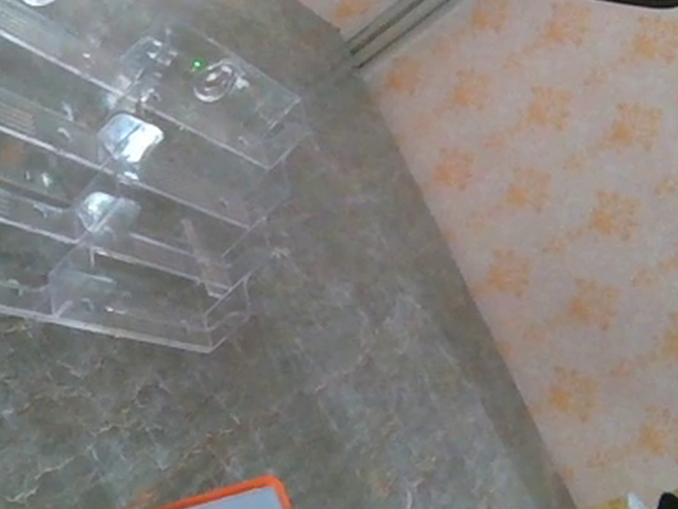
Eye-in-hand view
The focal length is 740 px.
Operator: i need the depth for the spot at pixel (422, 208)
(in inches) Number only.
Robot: 32.1
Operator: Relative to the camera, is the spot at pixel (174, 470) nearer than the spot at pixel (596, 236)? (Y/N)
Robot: Y
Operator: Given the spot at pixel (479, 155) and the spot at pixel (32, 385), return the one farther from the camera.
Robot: spot at pixel (479, 155)
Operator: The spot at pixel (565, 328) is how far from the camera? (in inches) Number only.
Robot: 31.3
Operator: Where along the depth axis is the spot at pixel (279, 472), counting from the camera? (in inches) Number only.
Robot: 14.9
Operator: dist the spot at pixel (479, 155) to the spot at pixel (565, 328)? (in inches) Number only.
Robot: 8.7
